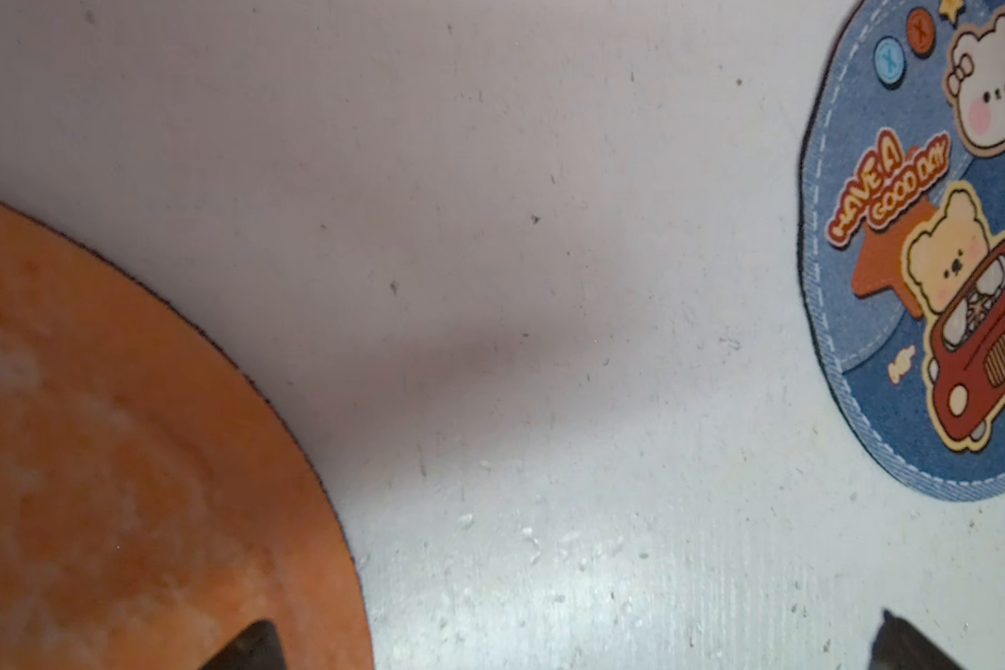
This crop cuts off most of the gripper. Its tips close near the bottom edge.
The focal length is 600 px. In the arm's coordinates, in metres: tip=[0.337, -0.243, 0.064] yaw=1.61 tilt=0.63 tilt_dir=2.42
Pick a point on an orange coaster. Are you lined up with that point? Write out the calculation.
Orange coaster: pixel (14, 499)
Where the gripper would land if lowered straight down: (471, 544)
Gap right in the image ≈ -0.080 m
Gap up in the image ≈ 0.022 m
Image right, in the arm's axes = (cos(yaw), sin(yaw)) = (cos(1.61), sin(1.61)) = (-0.039, 0.999)
Image up, in the arm's axes = (-sin(yaw), cos(yaw)) = (-0.999, -0.039)
Move = gap right * image right + gap up * image up = -0.080 * (-0.039, 0.999) + 0.022 * (-0.999, -0.039) = (-0.019, -0.081) m
New position = tip + move = (0.337, -0.243) + (-0.019, -0.081) = (0.318, -0.324) m
Length of the move = sqrt((-0.019)^2 + (-0.081)^2) = 0.083 m
Lined up (within 0.02 m)? 0.083 >= 0.02, so no
